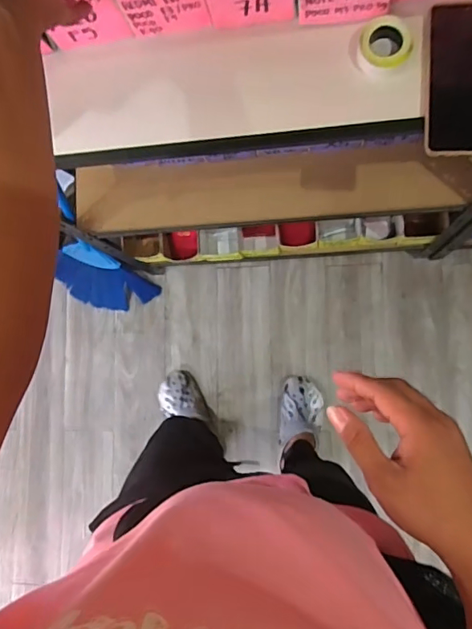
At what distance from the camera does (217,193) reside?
0.90 metres

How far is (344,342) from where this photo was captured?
51.51 inches

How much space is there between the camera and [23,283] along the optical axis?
0.27 m

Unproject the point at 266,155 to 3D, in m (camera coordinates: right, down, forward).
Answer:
(0.055, -0.284, 0.870)

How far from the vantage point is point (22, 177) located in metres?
0.28

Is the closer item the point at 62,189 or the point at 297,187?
the point at 297,187

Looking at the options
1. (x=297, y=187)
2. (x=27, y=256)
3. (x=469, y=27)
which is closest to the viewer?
(x=27, y=256)

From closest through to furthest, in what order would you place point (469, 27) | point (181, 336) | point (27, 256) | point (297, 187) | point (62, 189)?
point (27, 256)
point (469, 27)
point (297, 187)
point (62, 189)
point (181, 336)

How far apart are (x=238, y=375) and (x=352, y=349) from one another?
0.32 m

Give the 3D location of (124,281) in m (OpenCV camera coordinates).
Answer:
(-0.314, -0.093, 1.371)

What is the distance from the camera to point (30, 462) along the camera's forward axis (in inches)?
55.05

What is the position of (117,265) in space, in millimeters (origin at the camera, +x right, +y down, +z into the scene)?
(-316, -130, 1305)

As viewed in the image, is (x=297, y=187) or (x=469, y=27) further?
(x=297, y=187)

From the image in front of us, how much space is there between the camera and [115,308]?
1423mm

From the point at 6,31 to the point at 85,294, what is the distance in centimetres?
113.6

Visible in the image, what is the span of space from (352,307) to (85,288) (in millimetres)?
758

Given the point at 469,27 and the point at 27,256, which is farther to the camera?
the point at 469,27

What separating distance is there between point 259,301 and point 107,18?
2.901 ft

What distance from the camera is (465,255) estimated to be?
122.5cm

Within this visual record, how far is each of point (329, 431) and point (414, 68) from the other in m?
0.95

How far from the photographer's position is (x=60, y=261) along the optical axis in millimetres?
1386

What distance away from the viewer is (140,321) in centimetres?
141.0

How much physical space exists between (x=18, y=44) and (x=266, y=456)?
112.9 cm
